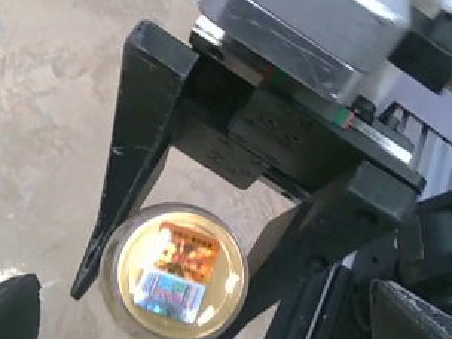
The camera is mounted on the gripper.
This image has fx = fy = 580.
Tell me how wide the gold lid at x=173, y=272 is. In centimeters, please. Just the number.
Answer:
4.2
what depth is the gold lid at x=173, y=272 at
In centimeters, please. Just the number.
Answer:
16.6
